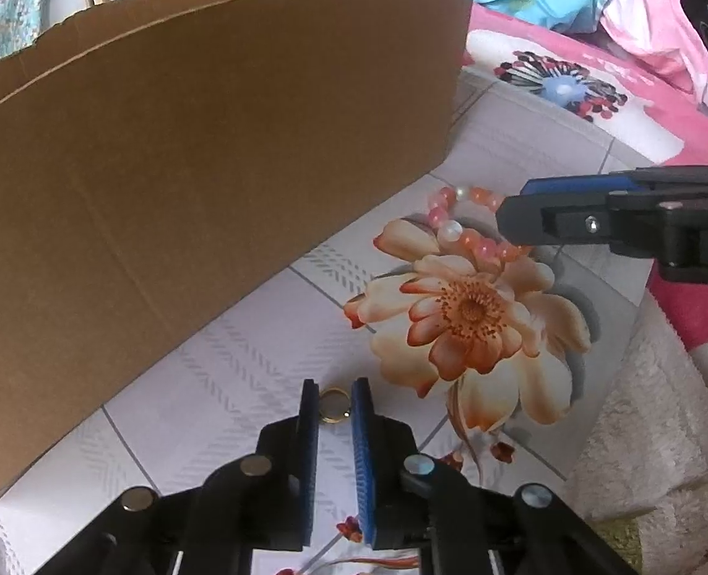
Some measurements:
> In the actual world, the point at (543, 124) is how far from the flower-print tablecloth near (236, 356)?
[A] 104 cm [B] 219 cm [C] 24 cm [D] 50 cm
C
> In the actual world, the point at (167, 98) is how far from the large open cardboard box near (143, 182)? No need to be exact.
2 cm
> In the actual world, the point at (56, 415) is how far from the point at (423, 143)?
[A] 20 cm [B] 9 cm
A
